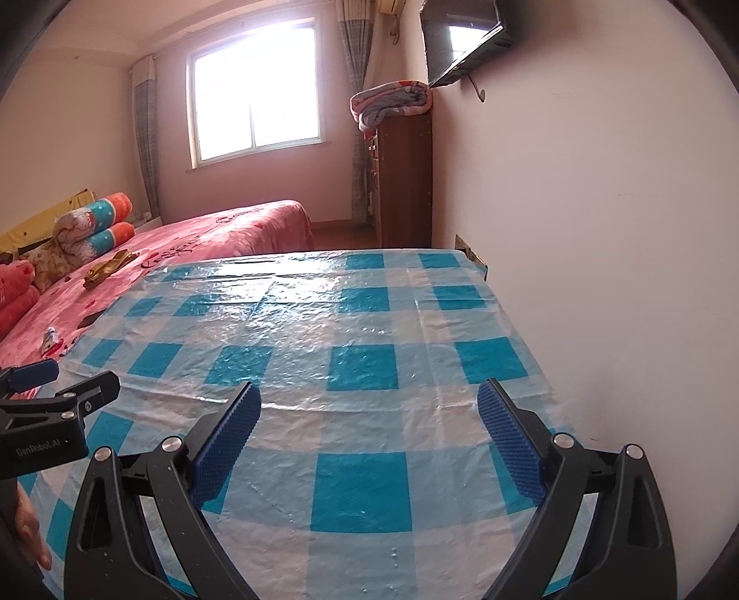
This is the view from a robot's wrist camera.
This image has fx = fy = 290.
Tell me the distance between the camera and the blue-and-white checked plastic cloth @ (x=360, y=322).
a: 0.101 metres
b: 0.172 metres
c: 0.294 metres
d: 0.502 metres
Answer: c
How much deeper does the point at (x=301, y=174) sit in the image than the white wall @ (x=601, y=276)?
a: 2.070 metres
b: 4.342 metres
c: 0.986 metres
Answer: a
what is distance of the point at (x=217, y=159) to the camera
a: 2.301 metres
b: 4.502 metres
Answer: a
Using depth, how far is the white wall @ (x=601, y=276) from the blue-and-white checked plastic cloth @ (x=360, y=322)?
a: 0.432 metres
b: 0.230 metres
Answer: a
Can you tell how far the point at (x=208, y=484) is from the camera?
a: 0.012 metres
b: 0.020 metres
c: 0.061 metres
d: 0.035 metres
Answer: c
